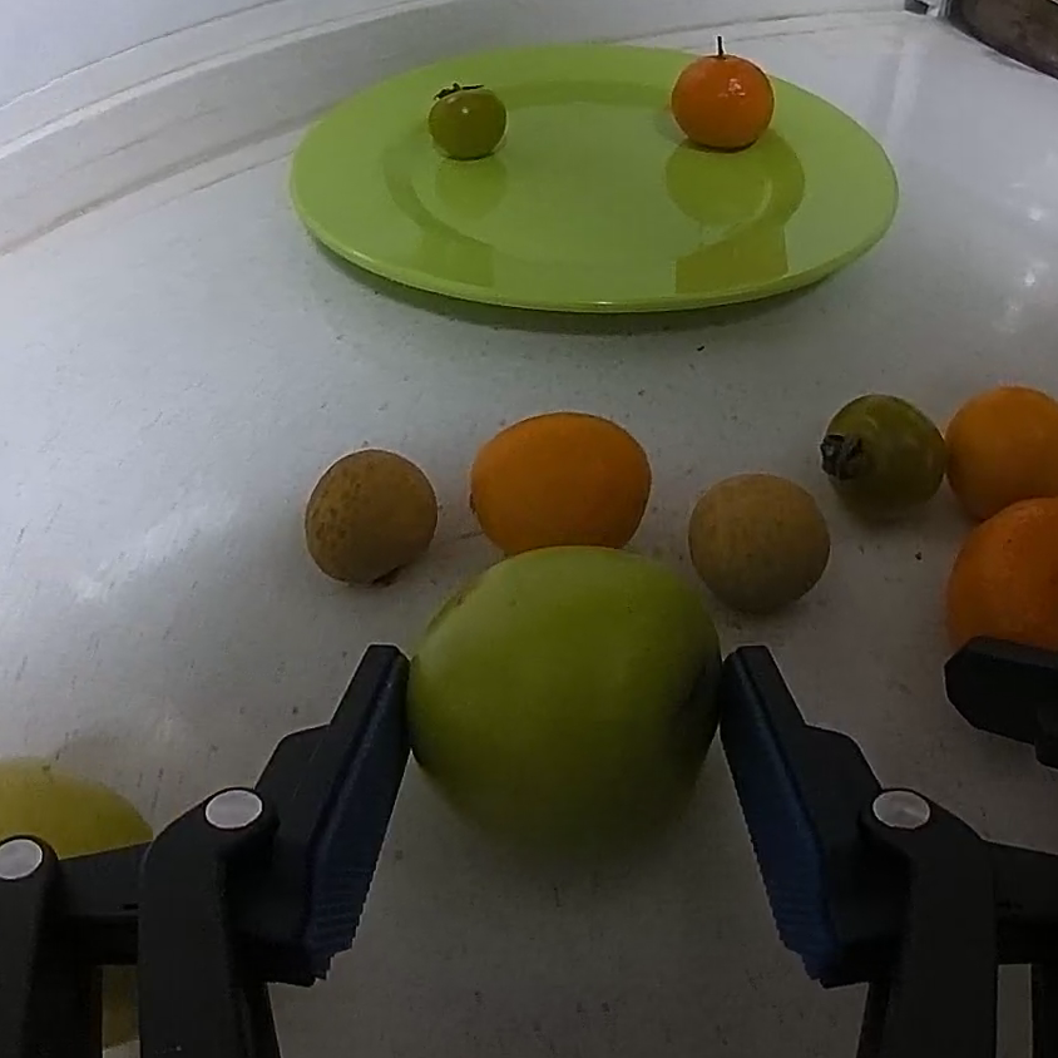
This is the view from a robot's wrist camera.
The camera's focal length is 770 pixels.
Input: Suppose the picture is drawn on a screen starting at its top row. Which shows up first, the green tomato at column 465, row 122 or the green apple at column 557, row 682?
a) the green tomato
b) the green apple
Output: a) the green tomato
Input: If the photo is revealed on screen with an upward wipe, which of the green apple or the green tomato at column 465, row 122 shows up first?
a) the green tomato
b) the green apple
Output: b) the green apple
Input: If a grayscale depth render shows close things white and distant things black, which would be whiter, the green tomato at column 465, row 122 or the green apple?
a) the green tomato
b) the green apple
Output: b) the green apple
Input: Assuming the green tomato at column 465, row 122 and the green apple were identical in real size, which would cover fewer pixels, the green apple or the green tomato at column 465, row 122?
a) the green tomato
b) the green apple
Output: a) the green tomato
